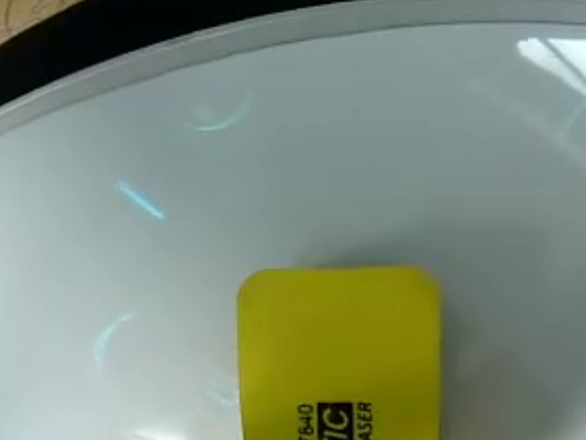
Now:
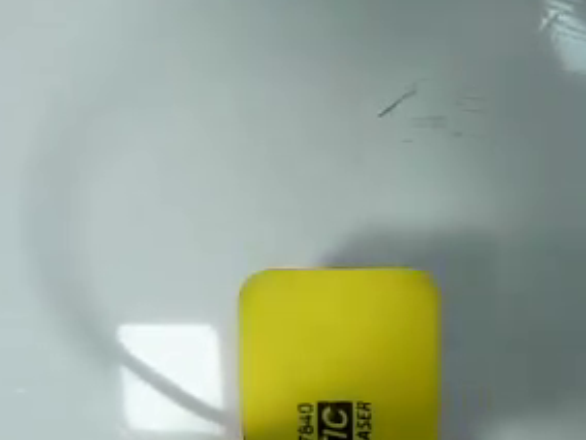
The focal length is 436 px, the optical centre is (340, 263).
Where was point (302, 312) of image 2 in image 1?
moved
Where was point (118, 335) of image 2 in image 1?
out of view
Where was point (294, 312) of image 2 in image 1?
moved
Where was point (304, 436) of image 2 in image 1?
moved
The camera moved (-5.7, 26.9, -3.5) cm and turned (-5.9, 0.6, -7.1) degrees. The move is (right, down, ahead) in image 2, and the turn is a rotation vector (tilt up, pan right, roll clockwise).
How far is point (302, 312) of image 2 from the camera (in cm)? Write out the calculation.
Match in image 1: it moved, so can't triangulate
Estimated depth ≈ 9.7 cm
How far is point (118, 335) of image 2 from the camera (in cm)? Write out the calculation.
Match in image 1: out of view, so can't triangulate
Estimated depth ≈ 15.8 cm
